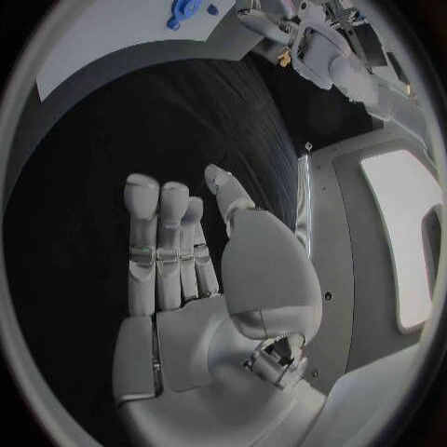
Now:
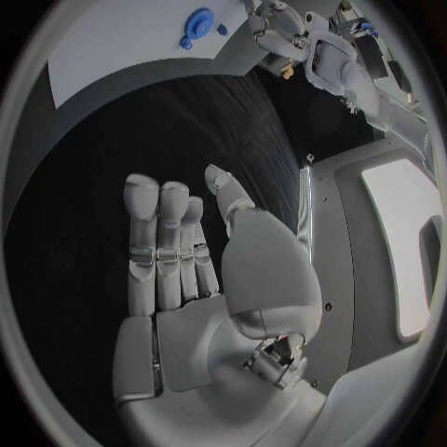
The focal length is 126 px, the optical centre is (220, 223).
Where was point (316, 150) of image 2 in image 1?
[314, 138]
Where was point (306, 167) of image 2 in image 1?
[305, 156]
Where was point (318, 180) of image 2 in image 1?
[316, 169]
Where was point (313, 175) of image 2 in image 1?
[311, 164]
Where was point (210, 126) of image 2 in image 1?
[206, 115]
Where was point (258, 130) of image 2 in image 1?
[255, 119]
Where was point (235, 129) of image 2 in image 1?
[231, 118]
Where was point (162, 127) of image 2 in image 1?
[155, 117]
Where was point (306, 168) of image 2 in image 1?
[305, 157]
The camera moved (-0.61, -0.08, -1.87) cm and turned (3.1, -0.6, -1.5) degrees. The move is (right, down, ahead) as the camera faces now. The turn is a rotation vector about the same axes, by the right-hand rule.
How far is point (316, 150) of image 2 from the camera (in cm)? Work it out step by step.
Same point in image 1: (314, 138)
Lens distortion: too large to triangulate
Depth by eye ≈ 187.4 cm
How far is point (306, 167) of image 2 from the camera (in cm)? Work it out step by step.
Same point in image 1: (305, 156)
Lens distortion: too large to triangulate
Depth by eye ≈ 227.3 cm
